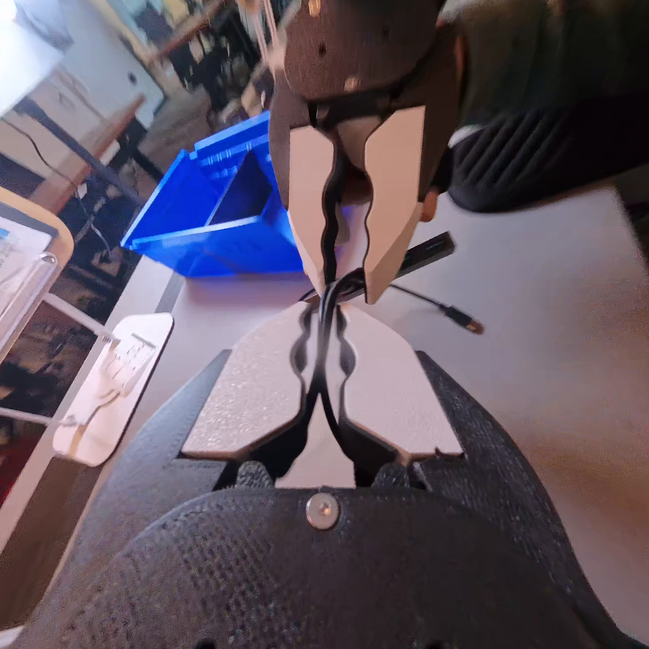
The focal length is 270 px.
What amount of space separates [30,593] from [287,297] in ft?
1.461

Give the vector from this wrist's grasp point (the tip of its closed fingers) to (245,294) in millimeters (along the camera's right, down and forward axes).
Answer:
(-115, -34, 252)

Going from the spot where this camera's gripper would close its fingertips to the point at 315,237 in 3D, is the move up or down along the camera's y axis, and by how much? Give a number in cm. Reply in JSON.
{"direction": "up", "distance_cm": 3.8}

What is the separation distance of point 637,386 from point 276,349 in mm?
240

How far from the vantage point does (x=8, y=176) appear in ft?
5.685

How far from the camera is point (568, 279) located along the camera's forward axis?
0.737 ft

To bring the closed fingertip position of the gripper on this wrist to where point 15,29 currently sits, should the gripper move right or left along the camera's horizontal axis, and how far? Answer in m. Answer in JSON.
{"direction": "left", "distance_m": 0.521}

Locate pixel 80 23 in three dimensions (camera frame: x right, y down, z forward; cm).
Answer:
(-353.8, -436.1, 394.5)

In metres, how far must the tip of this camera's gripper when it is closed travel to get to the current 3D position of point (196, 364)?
0.294

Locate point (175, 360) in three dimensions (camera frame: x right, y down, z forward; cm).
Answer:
(-21.6, 5.2, 39.4)

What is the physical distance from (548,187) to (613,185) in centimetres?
4.8

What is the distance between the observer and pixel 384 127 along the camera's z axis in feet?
0.424

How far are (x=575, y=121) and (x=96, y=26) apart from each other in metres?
6.888

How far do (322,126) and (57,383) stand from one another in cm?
264.4

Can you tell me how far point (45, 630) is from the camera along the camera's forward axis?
4.0 cm

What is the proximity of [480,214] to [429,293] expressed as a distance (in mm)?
105

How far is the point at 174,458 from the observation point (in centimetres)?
6.2

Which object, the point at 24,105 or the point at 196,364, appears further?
the point at 24,105

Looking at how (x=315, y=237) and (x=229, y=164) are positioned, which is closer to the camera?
(x=315, y=237)

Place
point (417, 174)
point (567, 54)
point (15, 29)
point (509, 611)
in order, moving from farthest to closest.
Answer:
point (15, 29) > point (567, 54) > point (417, 174) > point (509, 611)

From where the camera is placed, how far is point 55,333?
2065 millimetres

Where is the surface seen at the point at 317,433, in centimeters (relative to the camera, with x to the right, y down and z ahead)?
(-0.7, 10.3, 25.6)

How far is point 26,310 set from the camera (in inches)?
12.31

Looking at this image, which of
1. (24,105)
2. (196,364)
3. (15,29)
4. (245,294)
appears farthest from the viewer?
(24,105)

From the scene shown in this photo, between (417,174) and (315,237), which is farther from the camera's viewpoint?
(315,237)

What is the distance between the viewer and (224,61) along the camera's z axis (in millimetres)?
2944

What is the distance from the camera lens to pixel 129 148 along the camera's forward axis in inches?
67.29
